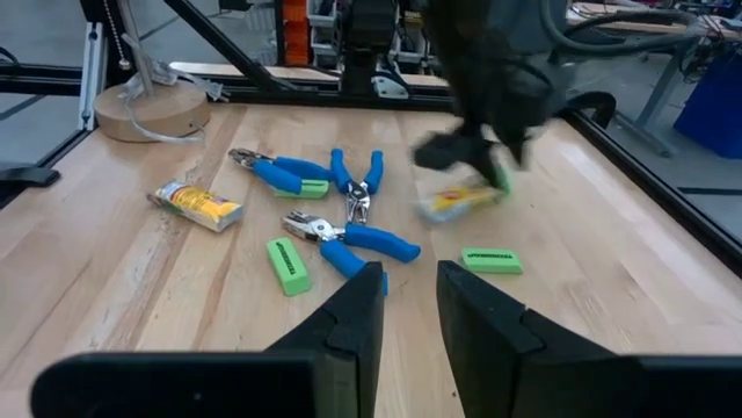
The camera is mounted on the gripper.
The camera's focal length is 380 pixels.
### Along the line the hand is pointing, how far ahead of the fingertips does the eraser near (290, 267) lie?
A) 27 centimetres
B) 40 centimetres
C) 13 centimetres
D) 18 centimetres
D)

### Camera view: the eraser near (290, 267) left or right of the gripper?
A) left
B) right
A)

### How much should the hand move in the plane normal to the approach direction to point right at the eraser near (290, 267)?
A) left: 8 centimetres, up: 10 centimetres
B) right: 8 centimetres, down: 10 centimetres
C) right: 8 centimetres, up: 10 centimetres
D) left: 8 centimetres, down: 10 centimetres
D)

